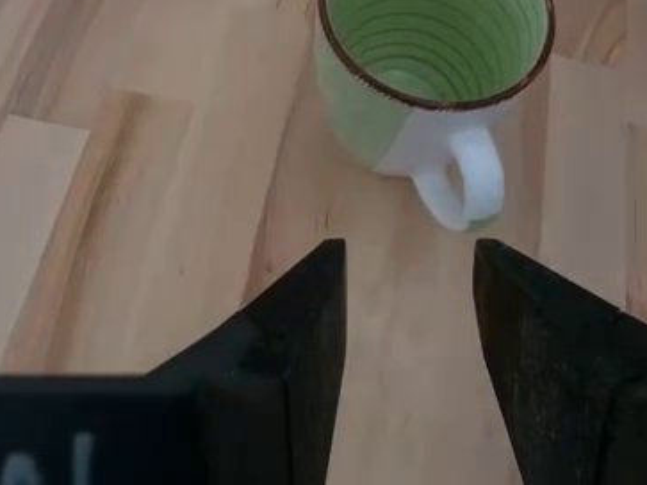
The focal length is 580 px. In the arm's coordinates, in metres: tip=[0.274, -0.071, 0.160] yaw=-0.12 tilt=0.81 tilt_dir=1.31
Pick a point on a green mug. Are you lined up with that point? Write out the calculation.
Green mug: pixel (435, 27)
Spot straight below the gripper: (336, 376)
Error right in the image ≈ 0.036 m
Error up in the image ≈ 0.144 m
Image right, in the arm's axes = (cos(yaw), sin(yaw)) = (cos(-0.12), sin(-0.12)) = (0.993, -0.120)
Image up, in the arm's axes = (-sin(yaw), cos(yaw)) = (0.120, 0.993)
Move = error right × image right + error up × image up = 0.036 × (0.993, -0.120) + 0.144 × (0.120, 0.993) = (0.053, 0.139) m
New position = tip + move = (0.274, -0.071) + (0.053, 0.139) = (0.327, 0.068) m
Distance to move = √(0.053² + 0.139²) = 0.149 m
Lined up (within 0.02 m)? 0.149 ≥ 0.02, so no
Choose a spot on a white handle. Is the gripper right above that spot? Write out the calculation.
White handle: pixel (462, 216)
Spot straight below the gripper: (336, 376)
Error right in the image ≈ 0.040 m
Error up in the image ≈ 0.050 m
Image right, in the arm's axes = (cos(yaw), sin(yaw)) = (cos(-0.12), sin(-0.12)) = (0.993, -0.120)
Image up, in the arm's axes = (-sin(yaw), cos(yaw)) = (0.120, 0.993)
Move = error right × image right + error up × image up = 0.040 × (0.993, -0.120) + 0.050 × (0.120, 0.993) = (0.046, 0.045) m
New position = tip + move = (0.274, -0.071) + (0.046, 0.045) = (0.320, -0.026) m
Distance to move = √(0.046² + 0.045²) = 0.064 m
Lined up (within 0.02 m)? 0.064 ≥ 0.02, so no
